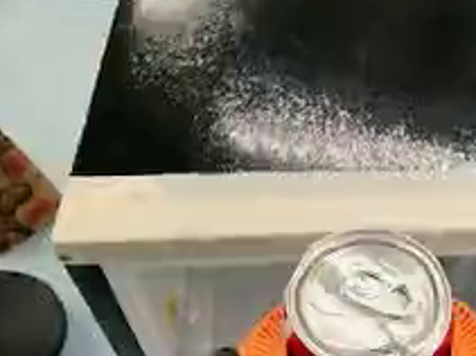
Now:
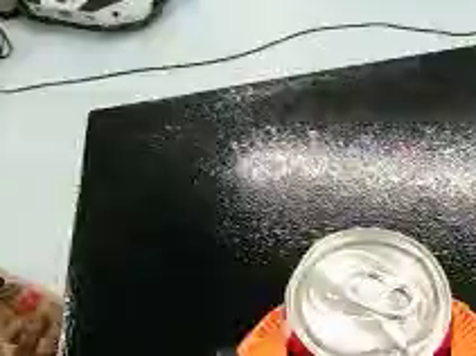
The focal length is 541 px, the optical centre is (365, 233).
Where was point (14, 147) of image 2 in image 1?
[16, 43]
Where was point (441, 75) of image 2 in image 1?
out of view
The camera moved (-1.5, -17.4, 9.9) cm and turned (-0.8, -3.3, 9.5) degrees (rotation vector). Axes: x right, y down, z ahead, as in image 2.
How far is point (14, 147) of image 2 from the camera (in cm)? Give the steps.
In image 1: (16, 43)
Lens distortion: small
With the camera's turn undone = (16, 43) rotated by (0.8, 3.3, -9.5) degrees = (31, 97)
Parallax in y = 97 - 147 = -50 px
Pixels from centre = 97 - 233 = -136 px
Depth = (focal length × move down - pixels from centre × move ahead) / parallax = (541 × (-17.4) - (-136) × 9.9) / (-50) = (-9413.4 - (-1346.4)) / (-50) = -8067 / (-50) = 161.3 cm
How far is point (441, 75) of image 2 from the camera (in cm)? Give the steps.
In image 1: out of view, so can't triangulate
Depth by eye ≈ 44.6 cm
